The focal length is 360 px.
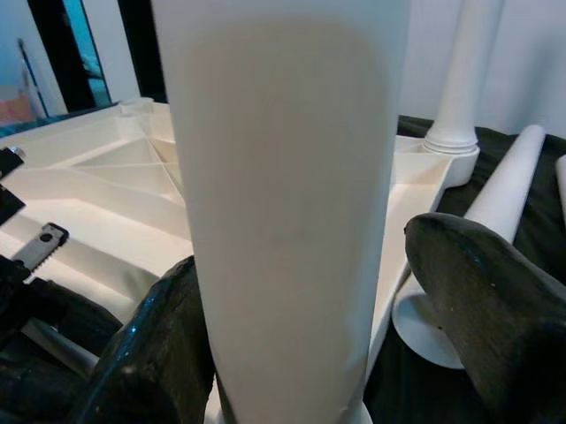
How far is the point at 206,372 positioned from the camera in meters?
0.068

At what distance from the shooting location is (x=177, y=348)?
2.37 inches

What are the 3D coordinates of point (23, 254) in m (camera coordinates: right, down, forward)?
(-0.147, 0.027, 0.201)

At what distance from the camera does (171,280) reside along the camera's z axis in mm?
69

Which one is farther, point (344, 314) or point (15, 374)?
point (15, 374)

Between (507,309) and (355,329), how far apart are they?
2.6cm

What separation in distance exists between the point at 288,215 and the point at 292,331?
22 mm

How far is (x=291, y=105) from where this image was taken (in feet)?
0.176

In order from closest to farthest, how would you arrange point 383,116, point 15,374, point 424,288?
point 383,116 → point 424,288 → point 15,374

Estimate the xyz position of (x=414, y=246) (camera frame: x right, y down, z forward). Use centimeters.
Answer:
(3.2, 1.0, 8.8)

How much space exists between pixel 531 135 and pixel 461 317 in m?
0.467

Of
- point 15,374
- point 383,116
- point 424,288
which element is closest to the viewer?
point 383,116

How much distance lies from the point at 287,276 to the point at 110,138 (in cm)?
51.8

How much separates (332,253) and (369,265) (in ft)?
0.037

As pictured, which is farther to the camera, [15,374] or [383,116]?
[15,374]

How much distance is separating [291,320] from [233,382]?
0.019 meters

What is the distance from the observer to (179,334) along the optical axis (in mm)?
61

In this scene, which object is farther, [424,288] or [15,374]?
[15,374]

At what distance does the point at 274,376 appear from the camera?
68 millimetres

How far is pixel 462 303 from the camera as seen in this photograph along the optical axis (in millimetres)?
68

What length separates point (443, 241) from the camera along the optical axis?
0.251 ft

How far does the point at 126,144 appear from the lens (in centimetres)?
46.5

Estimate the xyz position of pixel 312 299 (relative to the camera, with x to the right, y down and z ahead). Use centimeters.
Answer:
(0.5, 1.6, 6.2)
